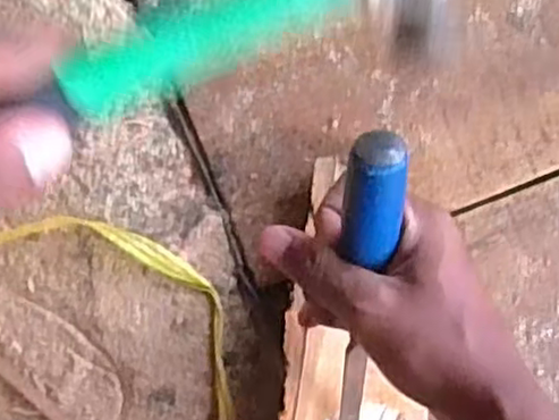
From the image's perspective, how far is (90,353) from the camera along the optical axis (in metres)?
0.53

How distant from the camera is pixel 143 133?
553mm

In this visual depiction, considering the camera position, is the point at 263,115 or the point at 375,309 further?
the point at 263,115

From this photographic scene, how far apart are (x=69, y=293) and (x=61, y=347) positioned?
0.117 feet

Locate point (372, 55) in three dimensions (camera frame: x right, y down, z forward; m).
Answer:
(0.065, -0.106, 0.555)

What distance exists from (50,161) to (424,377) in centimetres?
17.1

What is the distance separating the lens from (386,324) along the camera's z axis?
0.33 metres

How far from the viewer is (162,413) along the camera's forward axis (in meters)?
0.52

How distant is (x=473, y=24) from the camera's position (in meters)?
0.56

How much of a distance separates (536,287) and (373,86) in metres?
0.18

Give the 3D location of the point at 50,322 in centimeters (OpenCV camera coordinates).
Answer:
(-14.9, 7.4, 53.8)

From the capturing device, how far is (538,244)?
1.720 ft

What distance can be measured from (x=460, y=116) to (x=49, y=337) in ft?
1.02

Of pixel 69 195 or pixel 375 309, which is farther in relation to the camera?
pixel 69 195

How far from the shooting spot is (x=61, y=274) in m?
0.54

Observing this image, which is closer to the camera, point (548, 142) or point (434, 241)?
point (434, 241)

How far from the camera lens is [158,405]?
1.697 ft

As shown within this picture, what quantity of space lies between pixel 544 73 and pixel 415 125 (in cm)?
10.0

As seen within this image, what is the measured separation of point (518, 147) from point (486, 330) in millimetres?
252

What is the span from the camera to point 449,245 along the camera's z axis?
1.108 feet

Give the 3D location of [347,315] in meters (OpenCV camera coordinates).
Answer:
(0.029, 0.044, 0.334)
